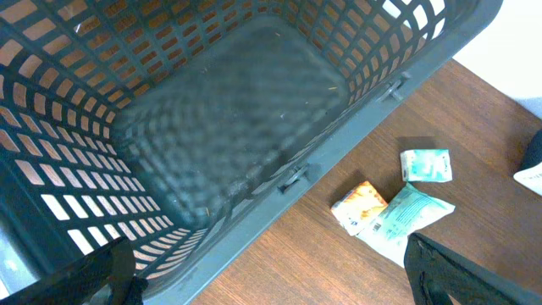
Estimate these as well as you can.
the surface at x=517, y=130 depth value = 0.508 meters
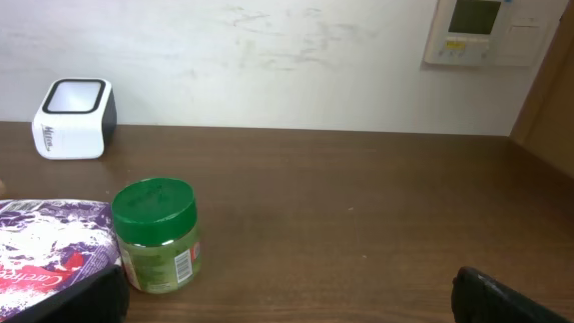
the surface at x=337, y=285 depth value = 0.309 meters
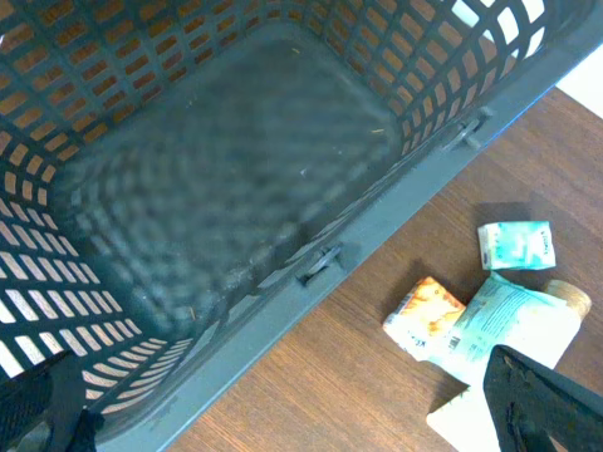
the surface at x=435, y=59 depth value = 0.366 meters
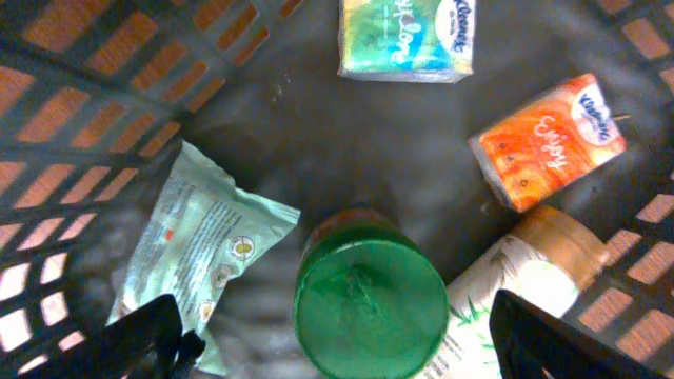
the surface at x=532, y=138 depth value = 0.195 meters
